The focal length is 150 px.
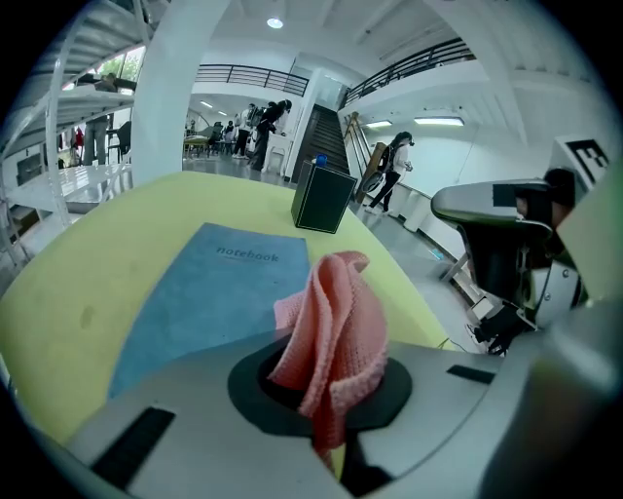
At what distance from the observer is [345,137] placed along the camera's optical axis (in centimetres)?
374.3

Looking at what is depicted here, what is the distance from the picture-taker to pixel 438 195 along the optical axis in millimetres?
106

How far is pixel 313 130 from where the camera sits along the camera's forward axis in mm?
2021

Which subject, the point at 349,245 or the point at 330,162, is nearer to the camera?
the point at 349,245

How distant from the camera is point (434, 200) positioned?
0.111 m

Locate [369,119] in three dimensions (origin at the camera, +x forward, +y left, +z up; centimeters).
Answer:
(346.8, -171.9, 403.2)

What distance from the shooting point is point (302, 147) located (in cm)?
215.7

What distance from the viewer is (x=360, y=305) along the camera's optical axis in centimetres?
7.5

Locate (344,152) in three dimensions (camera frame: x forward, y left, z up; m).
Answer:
(3.483, -0.823, 2.633)

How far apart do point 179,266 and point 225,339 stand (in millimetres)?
87

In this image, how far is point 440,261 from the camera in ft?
5.680

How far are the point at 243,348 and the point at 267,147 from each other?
326.9 centimetres

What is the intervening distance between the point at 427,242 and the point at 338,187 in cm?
300.5

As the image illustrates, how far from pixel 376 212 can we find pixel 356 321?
9.990 ft

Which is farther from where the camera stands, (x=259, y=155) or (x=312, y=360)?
(x=259, y=155)

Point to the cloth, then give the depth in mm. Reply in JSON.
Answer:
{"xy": [334, 327], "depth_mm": 70}

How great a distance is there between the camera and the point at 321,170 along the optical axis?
0.216 metres

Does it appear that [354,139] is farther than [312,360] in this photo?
Yes
